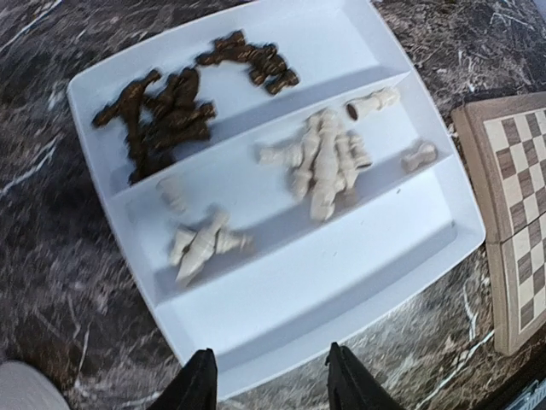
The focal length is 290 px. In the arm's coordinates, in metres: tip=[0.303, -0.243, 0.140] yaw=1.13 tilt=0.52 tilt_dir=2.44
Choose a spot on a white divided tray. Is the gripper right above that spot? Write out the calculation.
White divided tray: pixel (270, 307)
Spot straight below the gripper: (247, 290)
Error right in the picture ≈ 0.017 m
Error up in the picture ≈ -0.014 m
Picture right, in the arm's axes = (cos(yaw), sin(yaw)) = (cos(1.13), sin(1.13)) = (0.427, 0.904)
Picture up, in the arm's axes = (-sin(yaw), cos(yaw)) = (-0.904, 0.427)
Move = error right * picture right + error up * picture up = 0.017 * (0.427, 0.904) + (-0.014) * (-0.904, 0.427) = (0.020, 0.009) m
New position = tip + move = (0.303, -0.243) + (0.020, 0.009) = (0.323, -0.234) m
Distance to move = sqrt(0.020^2 + 0.009^2) = 0.022 m
Lined up (within 0.02 m)? 0.022 >= 0.02, so no
